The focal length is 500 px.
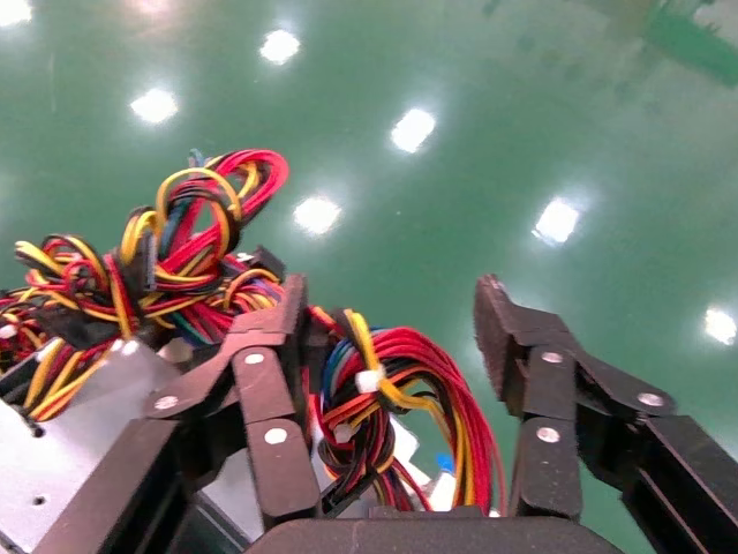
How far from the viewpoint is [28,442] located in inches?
7.56

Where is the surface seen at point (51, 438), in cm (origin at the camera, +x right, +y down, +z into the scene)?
(-12.7, 6.4, 19.5)

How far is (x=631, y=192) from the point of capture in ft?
7.892

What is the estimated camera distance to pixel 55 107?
1.567 meters

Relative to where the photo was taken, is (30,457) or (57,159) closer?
(30,457)

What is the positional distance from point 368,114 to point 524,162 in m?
0.732

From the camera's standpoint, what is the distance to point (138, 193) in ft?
4.880

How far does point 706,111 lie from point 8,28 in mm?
3707

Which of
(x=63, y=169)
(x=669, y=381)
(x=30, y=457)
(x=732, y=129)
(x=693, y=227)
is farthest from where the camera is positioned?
(x=732, y=129)

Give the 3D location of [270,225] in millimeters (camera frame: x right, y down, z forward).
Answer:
(-312, -161, 1585)

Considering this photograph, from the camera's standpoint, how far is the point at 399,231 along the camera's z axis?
1.760 meters

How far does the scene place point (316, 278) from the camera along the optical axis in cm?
152.9

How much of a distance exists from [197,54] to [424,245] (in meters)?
1.157

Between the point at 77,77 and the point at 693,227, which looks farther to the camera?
the point at 693,227

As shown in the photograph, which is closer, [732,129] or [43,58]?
[43,58]

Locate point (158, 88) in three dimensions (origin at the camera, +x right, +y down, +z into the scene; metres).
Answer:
(-0.748, -0.669, 1.769)

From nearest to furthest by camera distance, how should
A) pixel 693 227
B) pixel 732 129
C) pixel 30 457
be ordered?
pixel 30 457
pixel 693 227
pixel 732 129

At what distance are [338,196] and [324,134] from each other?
316mm

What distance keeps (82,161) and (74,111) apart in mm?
220

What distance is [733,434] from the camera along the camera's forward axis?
172.6cm

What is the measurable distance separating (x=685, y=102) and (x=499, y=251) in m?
2.264

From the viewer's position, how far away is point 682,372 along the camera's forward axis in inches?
71.64

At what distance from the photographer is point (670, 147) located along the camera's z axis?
2806 mm
